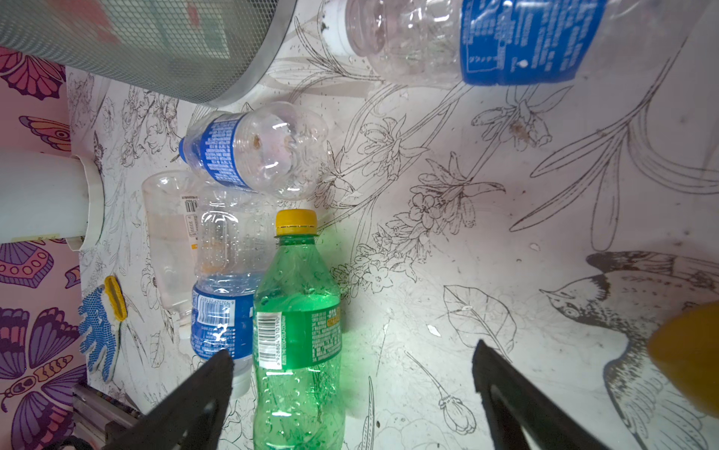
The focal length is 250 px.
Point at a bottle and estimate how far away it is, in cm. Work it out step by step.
Location: (298, 332)
Edges: (254, 329), (340, 329)
Apparent size = 340 − 254 = 86 px
Physical size ≈ 5.6 cm
Distance from the camera = focal length × physical size ÷ apparent size = 250 × 5.6 ÷ 86 = 16.3 cm
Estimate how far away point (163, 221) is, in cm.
24.0
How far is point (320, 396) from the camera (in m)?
0.164
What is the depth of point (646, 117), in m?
0.116
